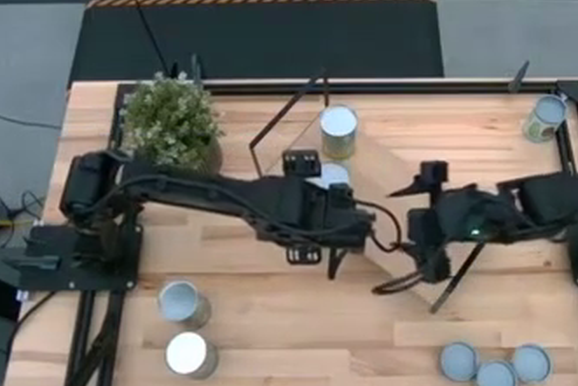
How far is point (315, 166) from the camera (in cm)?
84.7
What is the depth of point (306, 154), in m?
0.844
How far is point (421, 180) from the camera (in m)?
0.821
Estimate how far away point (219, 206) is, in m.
0.679
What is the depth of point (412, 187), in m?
0.837
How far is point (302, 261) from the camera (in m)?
0.876
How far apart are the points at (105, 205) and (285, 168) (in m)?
0.275
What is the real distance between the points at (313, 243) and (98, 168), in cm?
28.6
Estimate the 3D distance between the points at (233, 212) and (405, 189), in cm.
28.9
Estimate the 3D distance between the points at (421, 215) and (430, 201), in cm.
7.0
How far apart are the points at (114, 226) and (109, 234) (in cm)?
1.6
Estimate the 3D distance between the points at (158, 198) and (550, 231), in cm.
49.4
